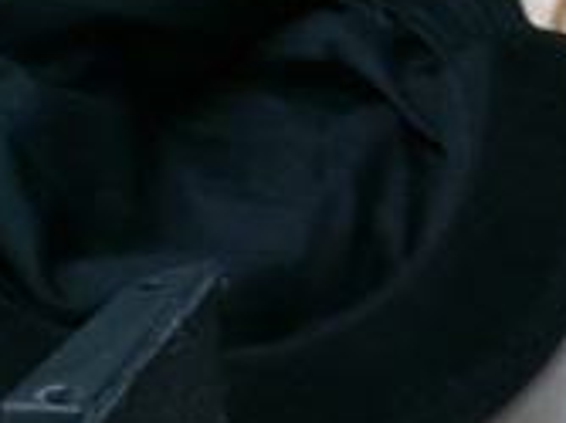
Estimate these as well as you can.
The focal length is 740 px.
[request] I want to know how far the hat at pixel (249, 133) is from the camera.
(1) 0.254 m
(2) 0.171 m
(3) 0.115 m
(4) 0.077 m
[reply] (1) 0.254 m
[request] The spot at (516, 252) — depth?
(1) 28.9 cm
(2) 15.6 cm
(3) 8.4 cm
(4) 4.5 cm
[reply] (2) 15.6 cm
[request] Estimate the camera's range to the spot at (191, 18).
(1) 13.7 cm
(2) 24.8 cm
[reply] (2) 24.8 cm
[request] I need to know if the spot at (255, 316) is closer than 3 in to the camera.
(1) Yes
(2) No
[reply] (2) No
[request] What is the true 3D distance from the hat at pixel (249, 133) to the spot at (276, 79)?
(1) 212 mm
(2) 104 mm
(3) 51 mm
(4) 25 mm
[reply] (4) 25 mm
